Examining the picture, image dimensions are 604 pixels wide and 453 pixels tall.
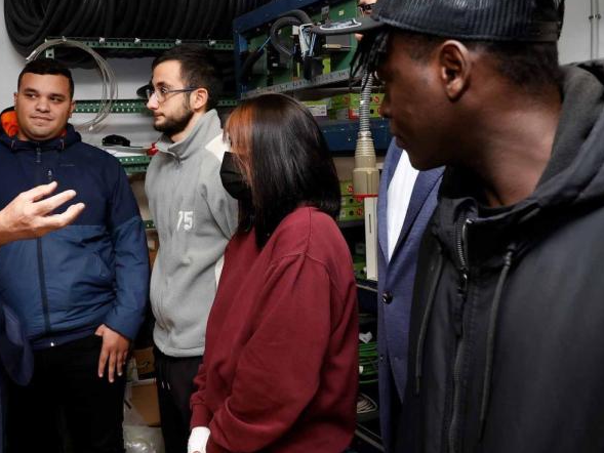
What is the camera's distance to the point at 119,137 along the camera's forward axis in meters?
3.49

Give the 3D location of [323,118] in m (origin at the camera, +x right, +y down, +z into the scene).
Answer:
(0.09, -0.44, 2.77)

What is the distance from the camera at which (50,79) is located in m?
2.70

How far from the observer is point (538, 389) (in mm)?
754

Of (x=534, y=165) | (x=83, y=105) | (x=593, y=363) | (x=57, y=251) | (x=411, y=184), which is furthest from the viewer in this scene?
(x=83, y=105)

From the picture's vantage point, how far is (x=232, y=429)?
1.49 metres

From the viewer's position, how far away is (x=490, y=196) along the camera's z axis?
0.92 metres

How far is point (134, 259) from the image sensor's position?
2.77m

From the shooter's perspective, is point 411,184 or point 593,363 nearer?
point 593,363

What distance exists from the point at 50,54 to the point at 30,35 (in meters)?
0.19

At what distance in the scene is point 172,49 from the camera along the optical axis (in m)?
2.74

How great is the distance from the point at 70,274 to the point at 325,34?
1883mm

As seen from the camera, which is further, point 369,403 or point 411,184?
point 369,403

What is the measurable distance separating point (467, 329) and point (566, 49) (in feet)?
8.70

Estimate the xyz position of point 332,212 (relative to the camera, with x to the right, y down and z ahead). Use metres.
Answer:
(0.07, -0.03, 1.68)

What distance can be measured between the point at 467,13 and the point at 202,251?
166 centimetres

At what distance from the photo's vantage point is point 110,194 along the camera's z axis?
2.79 meters

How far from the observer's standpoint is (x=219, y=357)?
1.62 meters

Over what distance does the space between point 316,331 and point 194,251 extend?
3.19 ft

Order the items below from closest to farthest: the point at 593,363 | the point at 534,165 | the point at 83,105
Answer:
the point at 593,363 < the point at 534,165 < the point at 83,105

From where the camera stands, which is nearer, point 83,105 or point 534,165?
point 534,165

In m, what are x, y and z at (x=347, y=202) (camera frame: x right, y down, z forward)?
(0.18, -0.10, 2.70)

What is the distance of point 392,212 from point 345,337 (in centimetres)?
30
